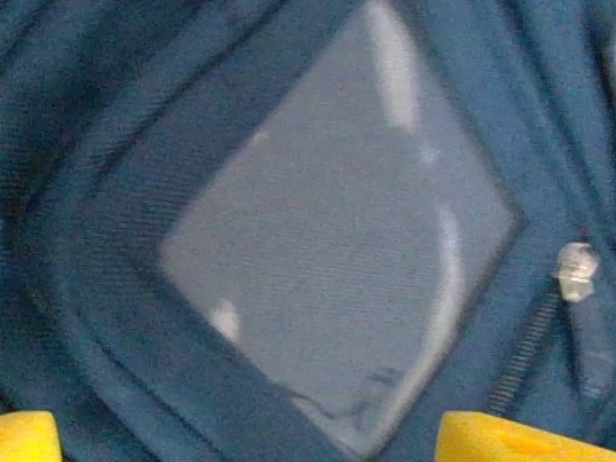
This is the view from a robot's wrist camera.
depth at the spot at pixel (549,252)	20 cm
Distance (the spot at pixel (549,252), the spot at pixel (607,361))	4 cm
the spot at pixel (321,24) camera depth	14 cm
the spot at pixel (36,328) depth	11 cm
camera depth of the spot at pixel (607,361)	21 cm
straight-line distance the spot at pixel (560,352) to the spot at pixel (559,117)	7 cm
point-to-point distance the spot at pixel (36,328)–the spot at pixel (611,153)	19 cm
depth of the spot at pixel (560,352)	20 cm
